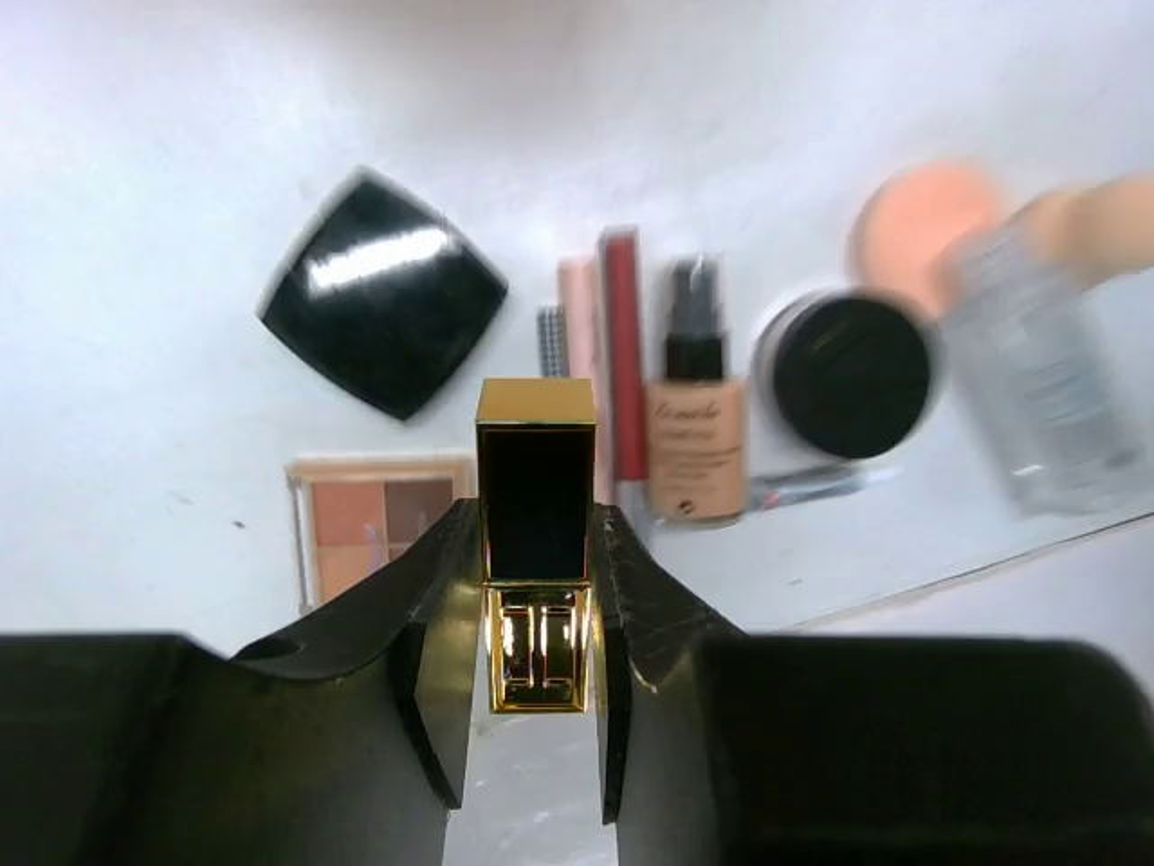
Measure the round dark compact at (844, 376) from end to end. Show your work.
Real size ≈ 6.1 cm
Opposite edges: (761, 376), (931, 376)
Apparent size = 931 - 761 = 170 px
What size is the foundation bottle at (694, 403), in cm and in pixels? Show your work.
Real size ≈ 9.2 cm
Opposite edges: (692, 260), (697, 522)
Apparent size = sqrt((697 - 692)^2 + (522 - 260)^2) = 262 px
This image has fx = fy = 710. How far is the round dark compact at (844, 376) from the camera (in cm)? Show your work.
Depth = focal length * real size / apparent size = 710 * 6.1 / 170 = 25.5 cm
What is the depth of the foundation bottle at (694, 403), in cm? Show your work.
Depth = focal length * real size / apparent size = 710 * 9.2 / 262 = 24.9 cm
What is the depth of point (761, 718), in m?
0.032
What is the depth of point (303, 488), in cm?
27.0
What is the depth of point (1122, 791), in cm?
3.0
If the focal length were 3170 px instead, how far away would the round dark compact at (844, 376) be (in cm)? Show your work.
Depth = focal length * real size / apparent size = 3170 * 6.1 / 170 = 113.7 cm
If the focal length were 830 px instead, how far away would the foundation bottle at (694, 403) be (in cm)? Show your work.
Depth = focal length * real size / apparent size = 830 * 9.2 / 262 = 29.1 cm
